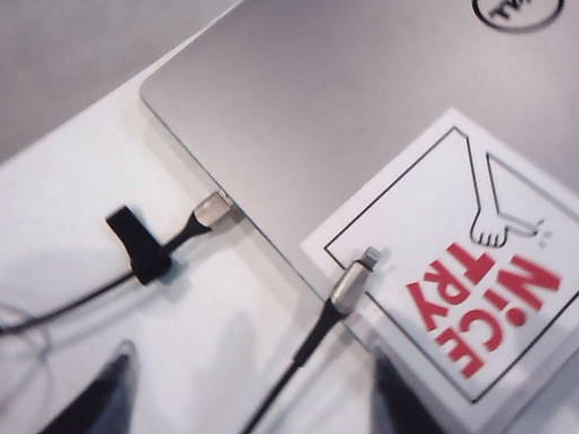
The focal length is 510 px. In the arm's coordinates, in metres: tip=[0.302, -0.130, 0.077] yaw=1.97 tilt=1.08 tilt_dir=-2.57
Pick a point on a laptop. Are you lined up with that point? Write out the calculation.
Laptop: at (439, 73)
Where the gripper would land, going straight down: (368, 426)
Gap right in the image ≈ 0.045 m
Gap up in the image ≈ 0.142 m
Image right, in the arm's axes = (cos(yaw), sin(yaw)) = (cos(1.97), sin(1.97)) = (-0.389, 0.921)
Image up, in the arm's axes = (-sin(yaw), cos(yaw)) = (-0.921, -0.389)
Move = gap right × image right + gap up × image up = 0.045 × (-0.389, 0.921) + 0.142 × (-0.921, -0.389) = (-0.148, -0.014) m
Goal = tip + move = (0.302, -0.130) + (-0.148, -0.014) = (0.154, -0.144) m
Length of the move = √((-0.148)² + (-0.014)²) = 0.149 m
Lined up (within 0.02 m)? 0.149 ≥ 0.02, so no
